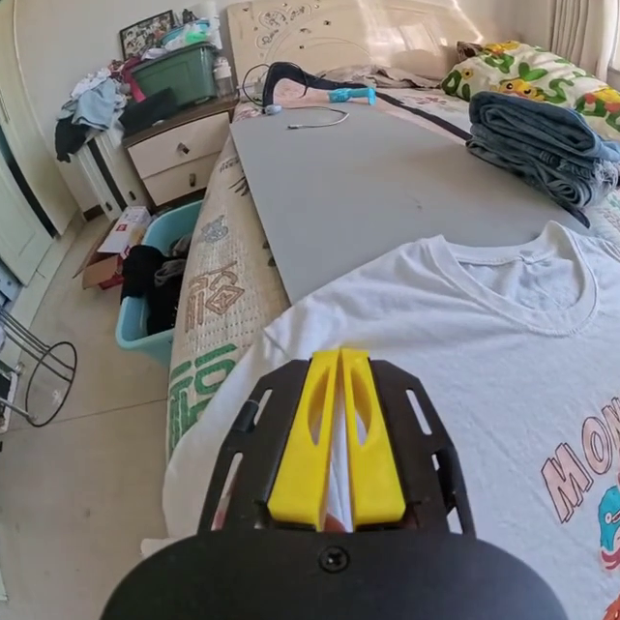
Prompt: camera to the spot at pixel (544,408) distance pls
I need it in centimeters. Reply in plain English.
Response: The spot at pixel (544,408) lies at roughly 12.9 centimeters from the camera.

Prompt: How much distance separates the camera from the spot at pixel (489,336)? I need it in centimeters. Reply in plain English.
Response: In this image, the depth of the spot at pixel (489,336) is roughly 17.0 centimeters.

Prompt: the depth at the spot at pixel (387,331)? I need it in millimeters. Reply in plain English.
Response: The range from the camera to the spot at pixel (387,331) is 182 millimeters.

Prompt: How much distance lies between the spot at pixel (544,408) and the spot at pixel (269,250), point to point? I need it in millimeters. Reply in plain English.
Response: Going straight from the spot at pixel (544,408) to the spot at pixel (269,250) covers 286 millimeters.

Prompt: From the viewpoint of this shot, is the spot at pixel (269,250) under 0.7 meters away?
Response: yes

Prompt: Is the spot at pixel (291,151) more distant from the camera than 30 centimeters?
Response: yes

